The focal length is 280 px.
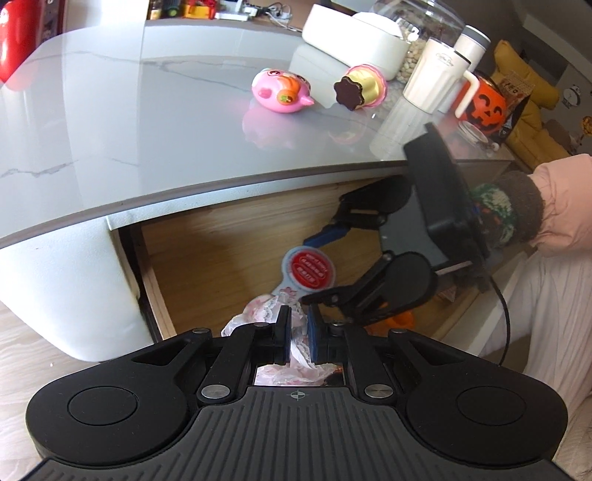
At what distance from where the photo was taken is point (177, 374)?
6.8cm

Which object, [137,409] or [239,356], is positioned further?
[239,356]

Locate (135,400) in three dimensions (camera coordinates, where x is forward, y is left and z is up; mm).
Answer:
(55, 40, -36)

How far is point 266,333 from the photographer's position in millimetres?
107

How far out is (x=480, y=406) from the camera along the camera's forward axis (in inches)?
2.02

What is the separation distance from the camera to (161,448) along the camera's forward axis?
0.044 metres

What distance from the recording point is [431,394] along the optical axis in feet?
0.193

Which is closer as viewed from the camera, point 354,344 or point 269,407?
point 269,407

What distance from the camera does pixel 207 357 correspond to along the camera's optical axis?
8.3 centimetres

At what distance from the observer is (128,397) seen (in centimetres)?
5.5

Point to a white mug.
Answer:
(433, 81)

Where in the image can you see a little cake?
(360, 87)

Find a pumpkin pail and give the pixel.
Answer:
[484, 107]

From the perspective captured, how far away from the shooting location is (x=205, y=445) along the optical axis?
0.151 feet

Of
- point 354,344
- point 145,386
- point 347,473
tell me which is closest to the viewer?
point 347,473

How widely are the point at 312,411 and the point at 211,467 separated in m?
0.026

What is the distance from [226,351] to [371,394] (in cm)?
4.6

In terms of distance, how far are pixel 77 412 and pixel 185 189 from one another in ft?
0.352

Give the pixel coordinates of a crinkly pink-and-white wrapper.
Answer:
(273,313)

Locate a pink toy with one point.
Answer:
[283, 90]

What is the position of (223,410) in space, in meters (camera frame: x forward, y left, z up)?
(0.057, 0.016, -0.036)

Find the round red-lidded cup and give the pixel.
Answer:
(309, 268)

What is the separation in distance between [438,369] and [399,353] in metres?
0.016
